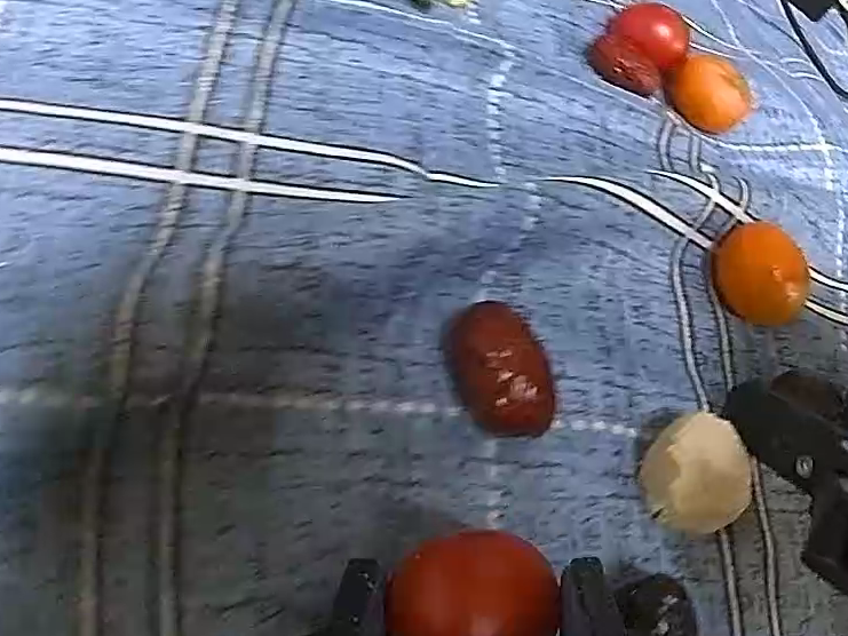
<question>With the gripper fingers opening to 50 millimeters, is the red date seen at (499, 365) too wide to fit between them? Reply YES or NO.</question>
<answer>NO.</answer>
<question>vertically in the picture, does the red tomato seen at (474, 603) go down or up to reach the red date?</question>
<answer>up</answer>
